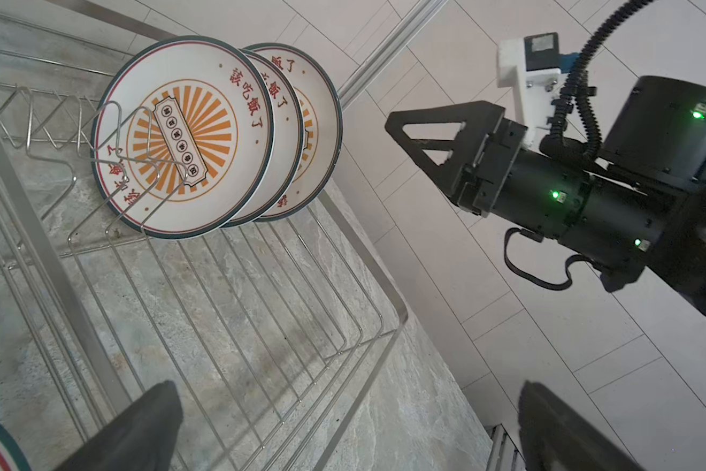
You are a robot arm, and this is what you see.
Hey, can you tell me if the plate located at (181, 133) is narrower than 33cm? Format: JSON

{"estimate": true}

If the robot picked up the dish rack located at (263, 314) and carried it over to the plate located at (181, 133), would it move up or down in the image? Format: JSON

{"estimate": "up"}

